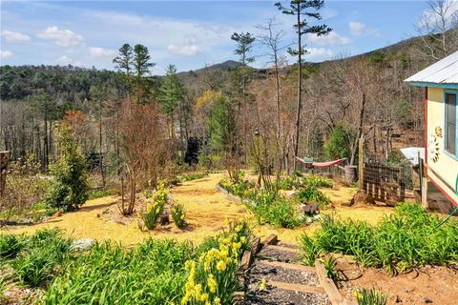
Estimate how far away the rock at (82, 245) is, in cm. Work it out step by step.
Opposite edges: (69, 246), (94, 242)
True size ≈ 38.9 cm
Size in the image = √((94 - 69)² + (246 - 242)²) = 25 px
Focal length ≈ 350 px
Depth = focal length · true size / size in the image = 350 · 38.9 / 25 = 544.6 cm
